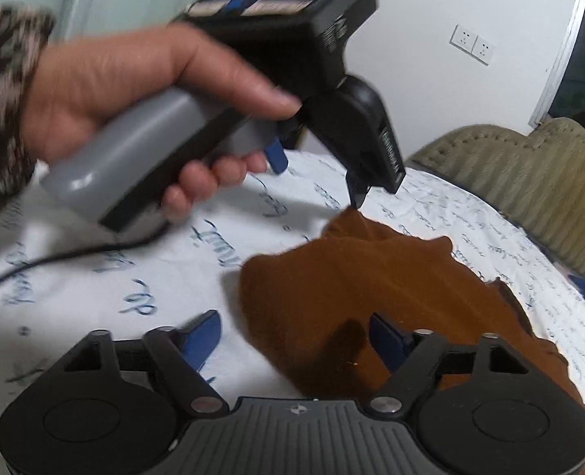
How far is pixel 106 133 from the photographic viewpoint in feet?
0.342

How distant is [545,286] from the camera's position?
17.04 inches

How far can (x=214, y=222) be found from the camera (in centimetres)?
23.9

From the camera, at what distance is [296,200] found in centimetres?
30.3

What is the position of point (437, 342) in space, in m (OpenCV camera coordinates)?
(0.045, 0.032, 0.083)

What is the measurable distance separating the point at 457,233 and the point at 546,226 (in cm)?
105.1

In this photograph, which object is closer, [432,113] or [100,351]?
[100,351]

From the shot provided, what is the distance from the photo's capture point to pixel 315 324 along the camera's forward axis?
0.167m

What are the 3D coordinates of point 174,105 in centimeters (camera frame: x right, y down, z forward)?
(-5.0, -5.6, 11.5)

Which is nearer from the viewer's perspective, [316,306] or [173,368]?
[173,368]

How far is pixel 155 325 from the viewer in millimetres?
155

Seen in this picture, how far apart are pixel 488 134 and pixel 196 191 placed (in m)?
1.160

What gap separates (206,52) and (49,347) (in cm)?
16.0

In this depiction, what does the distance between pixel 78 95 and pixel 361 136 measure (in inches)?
5.83

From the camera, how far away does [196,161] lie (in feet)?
0.471

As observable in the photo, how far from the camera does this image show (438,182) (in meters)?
0.661

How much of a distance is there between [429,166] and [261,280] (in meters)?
1.057

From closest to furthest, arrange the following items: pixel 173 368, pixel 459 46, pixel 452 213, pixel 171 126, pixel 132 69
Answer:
pixel 173 368, pixel 132 69, pixel 171 126, pixel 452 213, pixel 459 46

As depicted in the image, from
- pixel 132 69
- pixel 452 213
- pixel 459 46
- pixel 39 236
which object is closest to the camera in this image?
pixel 132 69

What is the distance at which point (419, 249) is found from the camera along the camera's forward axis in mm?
305

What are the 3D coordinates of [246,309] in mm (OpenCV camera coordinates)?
(-28, 43, 178)

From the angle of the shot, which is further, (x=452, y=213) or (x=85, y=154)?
(x=452, y=213)

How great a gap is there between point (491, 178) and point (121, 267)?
1.227 metres
